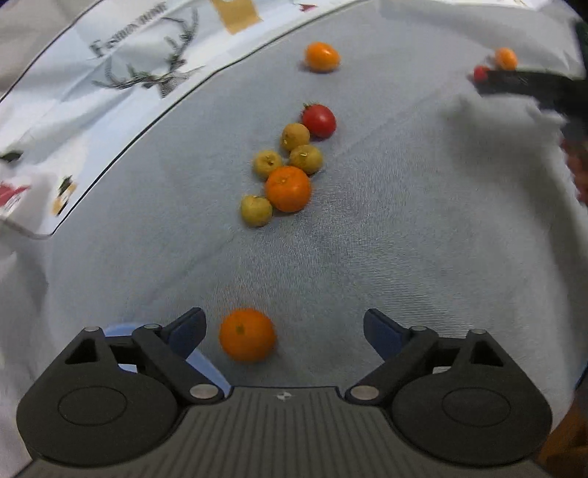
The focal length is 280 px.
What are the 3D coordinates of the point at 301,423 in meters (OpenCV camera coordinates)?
(0.003, 0.038, 0.050)

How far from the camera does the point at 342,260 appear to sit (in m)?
0.20

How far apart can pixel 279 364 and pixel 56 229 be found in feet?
1.15

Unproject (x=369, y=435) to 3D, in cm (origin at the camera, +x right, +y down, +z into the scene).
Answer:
(1.7, 3.9, 4.5)

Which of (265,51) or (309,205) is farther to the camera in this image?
(265,51)

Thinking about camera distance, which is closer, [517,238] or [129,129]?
[517,238]

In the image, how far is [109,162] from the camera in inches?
11.61

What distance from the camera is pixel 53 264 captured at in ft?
0.85

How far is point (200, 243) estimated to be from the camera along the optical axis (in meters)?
0.23

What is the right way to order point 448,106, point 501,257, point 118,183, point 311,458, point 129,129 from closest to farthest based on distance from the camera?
point 311,458
point 501,257
point 448,106
point 118,183
point 129,129

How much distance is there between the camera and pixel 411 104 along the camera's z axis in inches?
9.14

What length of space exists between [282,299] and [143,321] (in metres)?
0.13

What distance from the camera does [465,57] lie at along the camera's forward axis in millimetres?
242

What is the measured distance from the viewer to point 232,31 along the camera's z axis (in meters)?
0.33

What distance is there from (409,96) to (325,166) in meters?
0.13

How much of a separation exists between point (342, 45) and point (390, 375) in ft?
1.19

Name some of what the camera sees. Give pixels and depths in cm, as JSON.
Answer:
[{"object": "lone orange fruit", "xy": [322, 56], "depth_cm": 25.4}, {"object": "red tomato", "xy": [319, 120], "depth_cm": 22.5}, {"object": "orange mandarin", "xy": [247, 334], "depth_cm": 16.6}, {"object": "grey cloth", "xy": [404, 220], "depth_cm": 19.8}, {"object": "light blue dish", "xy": [205, 361], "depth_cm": 16.6}]

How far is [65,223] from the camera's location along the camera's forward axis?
0.919 ft
